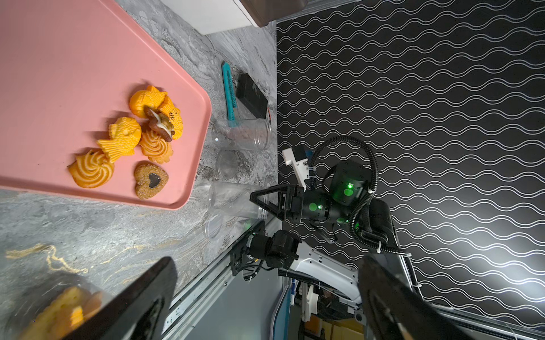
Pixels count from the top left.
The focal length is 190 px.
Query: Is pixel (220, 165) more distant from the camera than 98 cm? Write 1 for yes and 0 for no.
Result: 0
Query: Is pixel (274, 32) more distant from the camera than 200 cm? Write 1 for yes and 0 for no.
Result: 0
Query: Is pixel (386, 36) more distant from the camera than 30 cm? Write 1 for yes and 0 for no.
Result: 1
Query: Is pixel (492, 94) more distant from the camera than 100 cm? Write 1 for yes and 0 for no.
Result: 0
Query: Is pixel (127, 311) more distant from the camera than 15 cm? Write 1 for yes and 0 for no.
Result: 0
